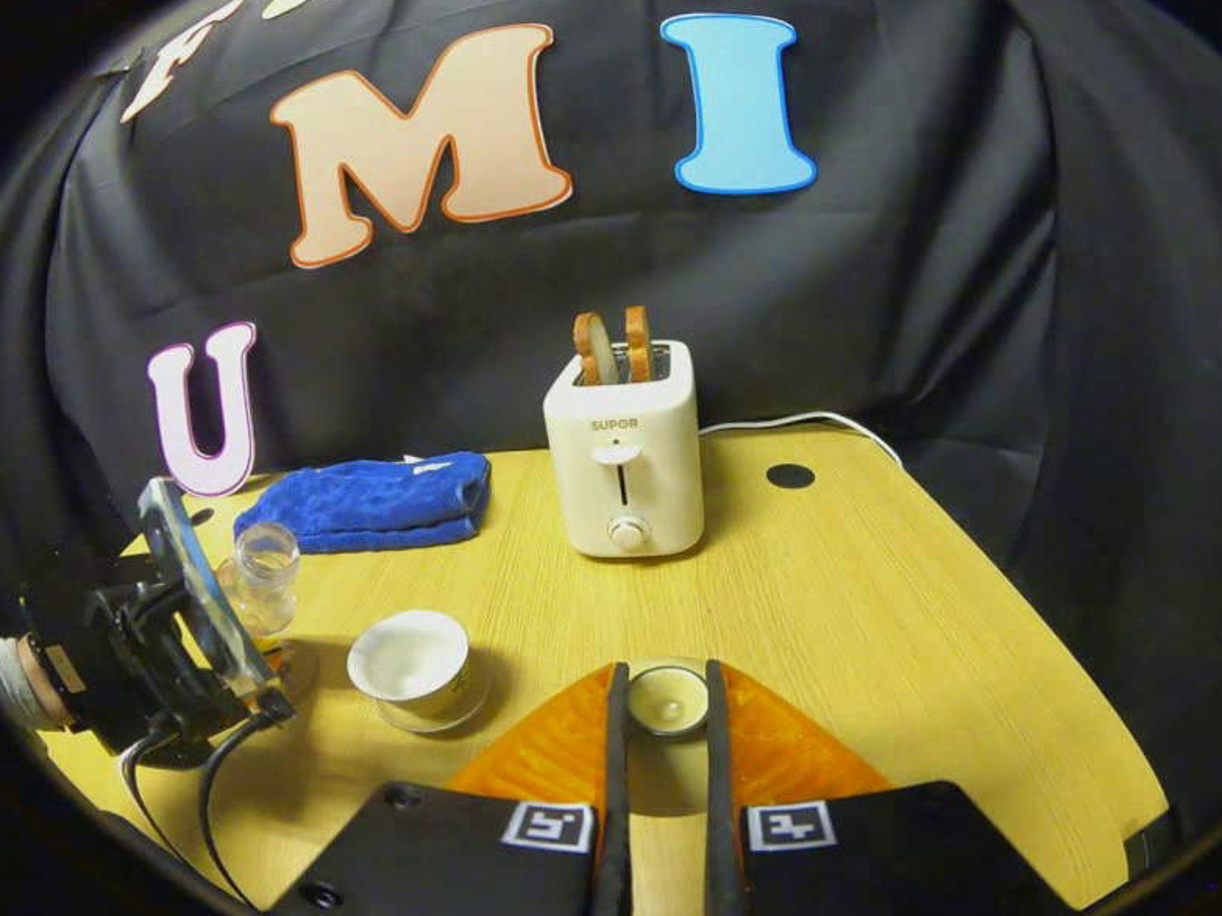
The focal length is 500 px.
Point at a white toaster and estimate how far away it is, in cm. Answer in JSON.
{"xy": [617, 425], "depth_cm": 38.1}
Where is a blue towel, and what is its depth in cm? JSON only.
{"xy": [353, 507], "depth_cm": 51.1}
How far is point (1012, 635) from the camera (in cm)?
29.3
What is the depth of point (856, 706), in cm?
27.0
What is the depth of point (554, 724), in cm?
10.6
